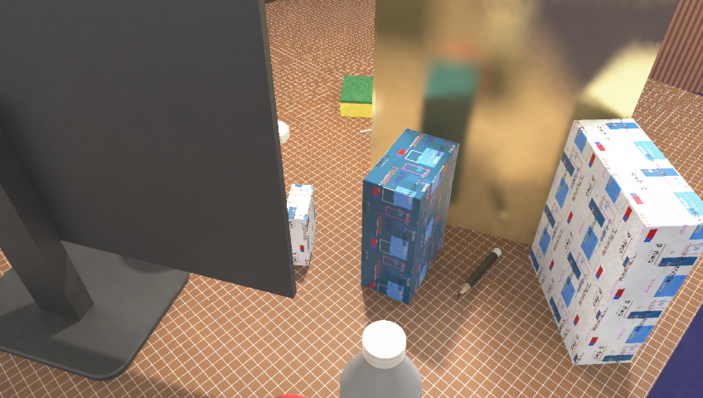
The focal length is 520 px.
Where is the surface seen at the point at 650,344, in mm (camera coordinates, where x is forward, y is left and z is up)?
(578, -333, -162)

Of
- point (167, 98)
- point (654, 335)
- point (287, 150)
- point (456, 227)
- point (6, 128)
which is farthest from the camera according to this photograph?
point (287, 150)

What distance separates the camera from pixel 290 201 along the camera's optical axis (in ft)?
2.072

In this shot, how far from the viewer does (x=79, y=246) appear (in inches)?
26.59

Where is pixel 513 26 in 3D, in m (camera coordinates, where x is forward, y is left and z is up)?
(0.522, -0.163, 0.174)

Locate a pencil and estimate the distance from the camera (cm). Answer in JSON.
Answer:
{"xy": [480, 270], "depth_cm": 64.5}

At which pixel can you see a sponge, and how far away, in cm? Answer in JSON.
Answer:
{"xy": [356, 96], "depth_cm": 91.2}

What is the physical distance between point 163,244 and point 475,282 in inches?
14.37

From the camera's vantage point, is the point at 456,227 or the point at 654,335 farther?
the point at 456,227

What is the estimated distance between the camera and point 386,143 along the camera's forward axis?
67.0 cm

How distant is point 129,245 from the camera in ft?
1.661

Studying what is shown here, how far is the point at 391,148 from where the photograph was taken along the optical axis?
0.570m

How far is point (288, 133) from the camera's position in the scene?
869 millimetres

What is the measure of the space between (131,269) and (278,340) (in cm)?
21.5

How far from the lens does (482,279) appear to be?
0.647 metres

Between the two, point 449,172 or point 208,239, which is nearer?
point 208,239

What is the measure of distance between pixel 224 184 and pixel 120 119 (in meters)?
0.092

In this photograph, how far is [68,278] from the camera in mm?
558

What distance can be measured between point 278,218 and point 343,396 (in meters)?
0.145

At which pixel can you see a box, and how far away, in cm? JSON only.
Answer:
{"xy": [405, 213], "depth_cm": 52.8}
